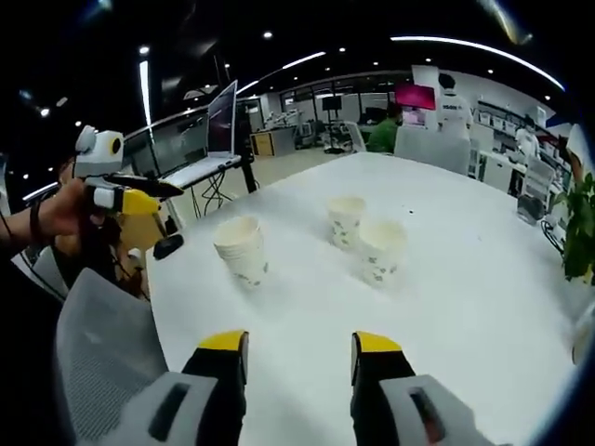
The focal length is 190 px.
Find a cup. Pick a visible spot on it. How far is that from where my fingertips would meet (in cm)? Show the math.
Where the fingertips would meet: pixel (315, 313), depth ~ 12.8 cm
Cup: pixel (346, 209), depth ~ 33.1 cm
Forward = object depth - fingertip depth = 33.1 - 12.8 = 20.3 cm
Right of the fingertips ~ 7.1 cm
Down from the fingertips ~ -10.0 cm
Straight-line distance = sqrt(forward**2 + right**2 + down**2) = sqrt(20.3**2 + 7.1**2 + (-10.0)**2) = 23.7 cm
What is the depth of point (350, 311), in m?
0.255
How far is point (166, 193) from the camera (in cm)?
25.7
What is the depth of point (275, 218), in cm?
50.4
